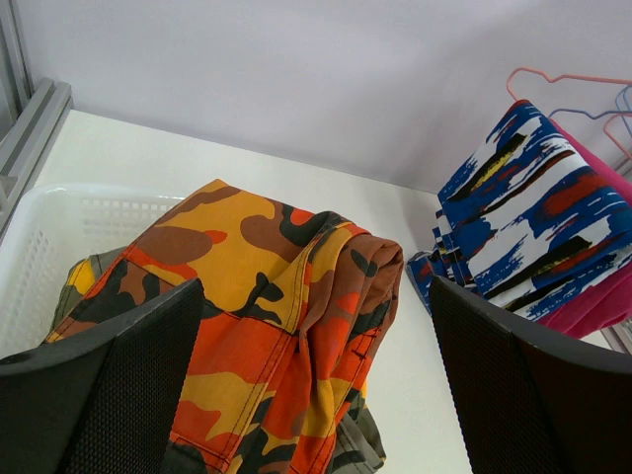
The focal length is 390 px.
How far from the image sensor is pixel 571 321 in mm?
490

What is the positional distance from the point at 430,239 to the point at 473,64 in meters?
0.318

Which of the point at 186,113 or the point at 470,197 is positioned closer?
the point at 470,197

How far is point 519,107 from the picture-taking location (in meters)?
0.535

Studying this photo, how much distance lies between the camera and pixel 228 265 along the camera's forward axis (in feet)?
1.117

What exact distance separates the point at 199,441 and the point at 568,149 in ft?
1.658

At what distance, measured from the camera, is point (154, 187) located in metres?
0.599

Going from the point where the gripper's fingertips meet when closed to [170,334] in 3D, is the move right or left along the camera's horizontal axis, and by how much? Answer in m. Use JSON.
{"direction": "left", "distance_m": 0.044}

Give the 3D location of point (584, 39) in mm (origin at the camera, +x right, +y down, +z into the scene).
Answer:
(445, -336, 643)

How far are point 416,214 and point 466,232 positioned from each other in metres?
0.201

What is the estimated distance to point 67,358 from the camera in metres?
0.075

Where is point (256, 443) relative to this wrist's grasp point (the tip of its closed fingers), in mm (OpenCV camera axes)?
(-39, 113, 96)

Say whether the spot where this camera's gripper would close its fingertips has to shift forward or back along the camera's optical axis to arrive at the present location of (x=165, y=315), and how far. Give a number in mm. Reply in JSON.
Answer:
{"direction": "back", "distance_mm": 36}

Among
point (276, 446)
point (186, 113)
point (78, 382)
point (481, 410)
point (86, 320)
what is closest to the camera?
point (78, 382)

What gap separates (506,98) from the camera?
0.712 metres

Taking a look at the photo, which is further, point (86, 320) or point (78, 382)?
point (86, 320)

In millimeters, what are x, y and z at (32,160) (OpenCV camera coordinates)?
(-386, -107, 513)

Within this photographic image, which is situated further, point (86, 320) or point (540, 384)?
point (86, 320)

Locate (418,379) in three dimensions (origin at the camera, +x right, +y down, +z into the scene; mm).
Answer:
(138, 194, 535)

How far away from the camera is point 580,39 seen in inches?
25.27

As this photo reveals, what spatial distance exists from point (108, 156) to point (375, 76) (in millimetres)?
459

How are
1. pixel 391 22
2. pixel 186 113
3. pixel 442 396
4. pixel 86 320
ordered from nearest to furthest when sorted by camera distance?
pixel 86 320
pixel 442 396
pixel 391 22
pixel 186 113

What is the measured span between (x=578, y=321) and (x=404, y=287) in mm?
245

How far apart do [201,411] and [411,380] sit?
1.128 ft

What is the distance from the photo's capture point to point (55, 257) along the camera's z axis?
1.417 ft

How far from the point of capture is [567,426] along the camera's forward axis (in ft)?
0.220

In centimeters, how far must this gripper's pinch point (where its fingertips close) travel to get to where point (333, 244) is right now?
16.1
